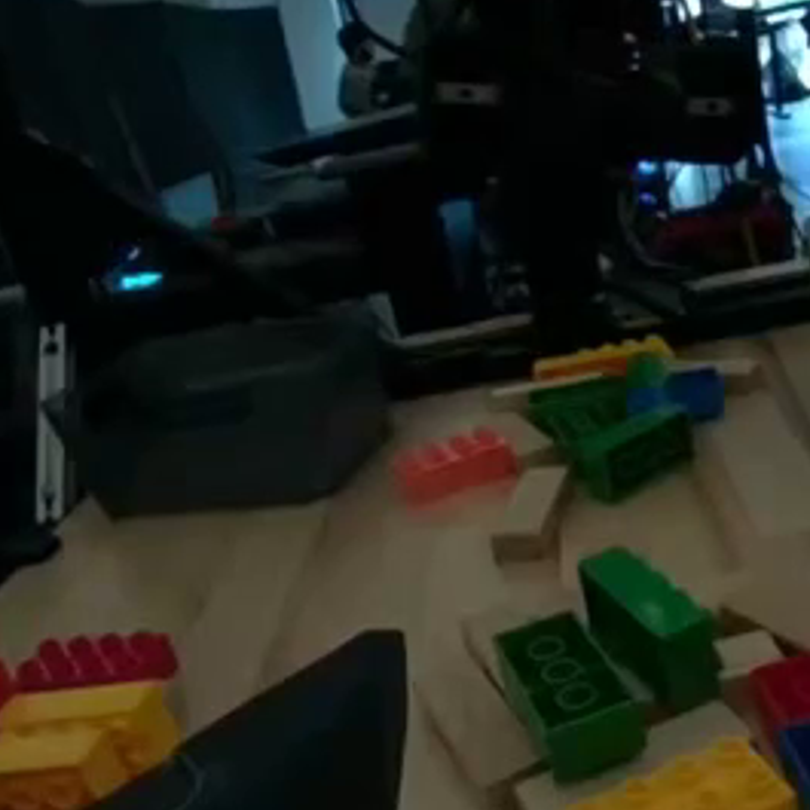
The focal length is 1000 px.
Prompt: Is the strip of image to the left of the green brick at column 579, row 710 wider than the strip to its right?
1) no
2) yes
Response: 2) yes

Prompt: Once the photo is flipped left to right, which side of the frame holds the green brick at column 579, row 710, left or right?
1) right
2) left
Response: 2) left

